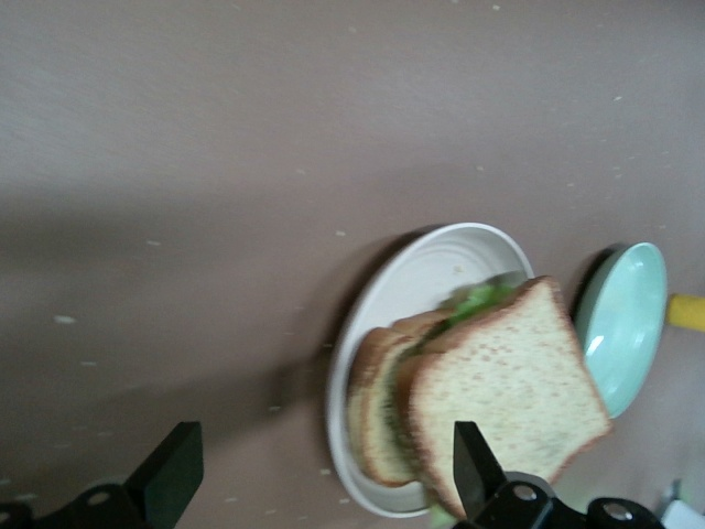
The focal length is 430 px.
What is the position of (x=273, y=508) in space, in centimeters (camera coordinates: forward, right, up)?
(24.6, -4.8, -13.9)

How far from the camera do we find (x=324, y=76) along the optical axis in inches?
8.70

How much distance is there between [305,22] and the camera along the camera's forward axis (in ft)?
0.688

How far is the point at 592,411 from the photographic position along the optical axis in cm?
31.5

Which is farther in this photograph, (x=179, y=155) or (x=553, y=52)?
(x=553, y=52)

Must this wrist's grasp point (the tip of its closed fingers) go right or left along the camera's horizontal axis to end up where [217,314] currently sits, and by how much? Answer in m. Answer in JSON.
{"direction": "left", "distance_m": 0.057}

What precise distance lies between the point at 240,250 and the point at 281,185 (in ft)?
0.127

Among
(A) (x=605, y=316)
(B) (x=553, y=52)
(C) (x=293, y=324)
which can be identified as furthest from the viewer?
(A) (x=605, y=316)

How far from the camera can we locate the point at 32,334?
6.41 inches

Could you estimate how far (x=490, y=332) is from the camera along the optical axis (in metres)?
0.265

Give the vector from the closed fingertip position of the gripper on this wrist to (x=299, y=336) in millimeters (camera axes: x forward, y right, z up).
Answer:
(73, -21, 25)

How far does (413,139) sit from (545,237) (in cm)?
18.4

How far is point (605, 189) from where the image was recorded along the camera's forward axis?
0.437m

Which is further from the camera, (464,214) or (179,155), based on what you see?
(464,214)

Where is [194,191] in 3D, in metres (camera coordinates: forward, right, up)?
(0.191, -0.073, 0.035)

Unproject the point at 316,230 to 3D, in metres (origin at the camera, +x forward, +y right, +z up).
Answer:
(0.233, -0.022, 0.021)

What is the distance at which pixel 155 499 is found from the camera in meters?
0.116

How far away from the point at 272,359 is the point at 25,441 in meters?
0.107

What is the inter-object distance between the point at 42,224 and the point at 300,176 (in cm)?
11.3

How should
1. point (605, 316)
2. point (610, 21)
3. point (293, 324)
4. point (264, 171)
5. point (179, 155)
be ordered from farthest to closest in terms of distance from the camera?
point (605, 316), point (610, 21), point (293, 324), point (264, 171), point (179, 155)

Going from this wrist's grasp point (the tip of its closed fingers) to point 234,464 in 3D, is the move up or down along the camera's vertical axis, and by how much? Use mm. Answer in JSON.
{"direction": "down", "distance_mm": 42}

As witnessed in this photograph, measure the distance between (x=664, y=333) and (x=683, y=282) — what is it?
0.088 m

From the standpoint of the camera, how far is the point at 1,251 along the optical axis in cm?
15.3

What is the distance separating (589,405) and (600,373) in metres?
0.212

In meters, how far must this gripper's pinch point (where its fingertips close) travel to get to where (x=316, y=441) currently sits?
0.104

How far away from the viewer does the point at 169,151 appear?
7.16 inches

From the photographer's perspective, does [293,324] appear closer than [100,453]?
No
